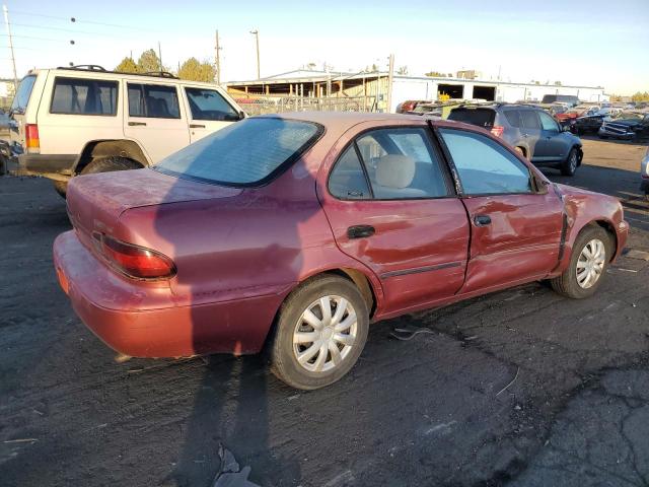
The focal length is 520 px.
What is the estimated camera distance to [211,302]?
266 centimetres

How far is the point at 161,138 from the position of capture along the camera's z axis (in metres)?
7.73

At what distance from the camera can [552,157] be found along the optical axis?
13445mm

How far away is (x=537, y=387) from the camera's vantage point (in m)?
3.25

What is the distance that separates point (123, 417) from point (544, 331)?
121 inches

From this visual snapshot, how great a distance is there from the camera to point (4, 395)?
298 centimetres

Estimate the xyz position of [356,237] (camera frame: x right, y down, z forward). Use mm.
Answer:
(189, -33, 3082)

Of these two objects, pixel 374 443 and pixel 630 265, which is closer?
pixel 374 443

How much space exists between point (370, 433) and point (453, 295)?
1387 mm

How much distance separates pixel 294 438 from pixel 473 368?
1379 millimetres

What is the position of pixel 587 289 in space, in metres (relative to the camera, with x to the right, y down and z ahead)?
(2.41, 0.42, 4.77)

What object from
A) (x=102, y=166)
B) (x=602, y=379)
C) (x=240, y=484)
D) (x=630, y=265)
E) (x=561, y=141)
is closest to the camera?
(x=240, y=484)

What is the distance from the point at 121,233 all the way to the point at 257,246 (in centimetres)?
67

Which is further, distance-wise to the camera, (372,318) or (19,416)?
(372,318)

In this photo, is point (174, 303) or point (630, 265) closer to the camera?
point (174, 303)

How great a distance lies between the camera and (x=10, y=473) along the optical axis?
2.38 m

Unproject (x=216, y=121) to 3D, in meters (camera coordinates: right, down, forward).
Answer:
(-1.73, -1.95, 8.34)

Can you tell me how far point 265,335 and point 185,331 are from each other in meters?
0.46

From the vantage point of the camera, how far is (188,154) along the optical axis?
375cm

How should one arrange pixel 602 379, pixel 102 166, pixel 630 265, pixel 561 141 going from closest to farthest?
pixel 602 379
pixel 630 265
pixel 102 166
pixel 561 141

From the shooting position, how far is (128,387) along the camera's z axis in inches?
123

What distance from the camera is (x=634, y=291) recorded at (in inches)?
198

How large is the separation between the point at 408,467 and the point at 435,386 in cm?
81
